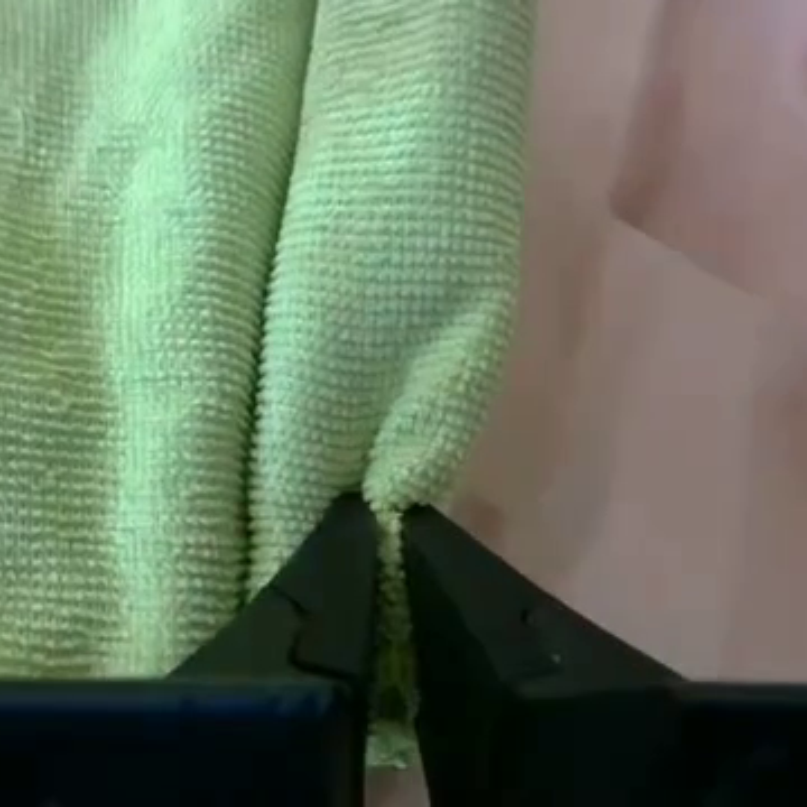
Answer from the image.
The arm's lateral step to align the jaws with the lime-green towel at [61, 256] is 4.6 centimeters to the left.
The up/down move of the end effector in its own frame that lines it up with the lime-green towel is 4.2 centimeters up.
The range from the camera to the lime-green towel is 9.7 centimeters.
